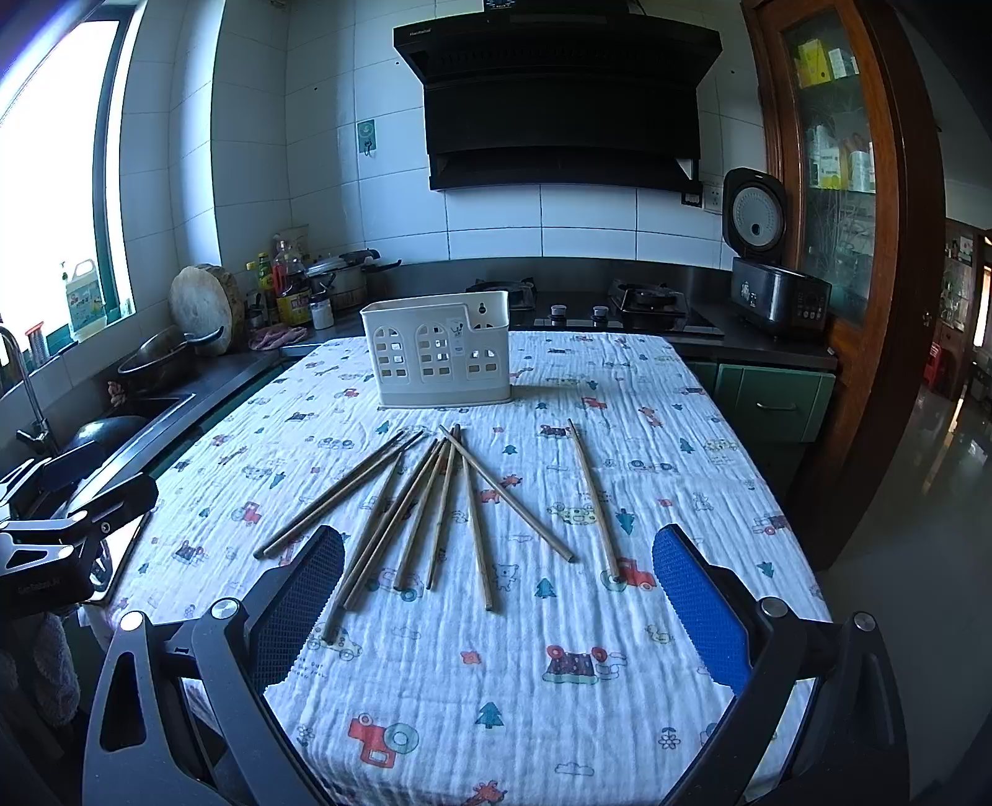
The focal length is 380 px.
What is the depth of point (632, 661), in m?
0.205
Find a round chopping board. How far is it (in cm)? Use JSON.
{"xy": [204, 297], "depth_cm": 83.7}
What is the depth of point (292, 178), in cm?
115.5
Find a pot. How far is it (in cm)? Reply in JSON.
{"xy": [170, 342], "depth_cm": 77.7}
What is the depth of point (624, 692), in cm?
18.7
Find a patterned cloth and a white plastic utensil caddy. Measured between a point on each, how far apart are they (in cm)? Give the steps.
Patterned cloth: pixel (573, 695), depth ≈ 19.0 cm
White plastic utensil caddy: pixel (439, 351), depth ≈ 49.2 cm
Offset across the image ≈ 29.0 cm
Depth offset = 49.2 - 19.0 = 30.2 cm
Distance = √(offset across the image² + depth offset²) = √(29.0² + 30.2²) = 41.9 cm
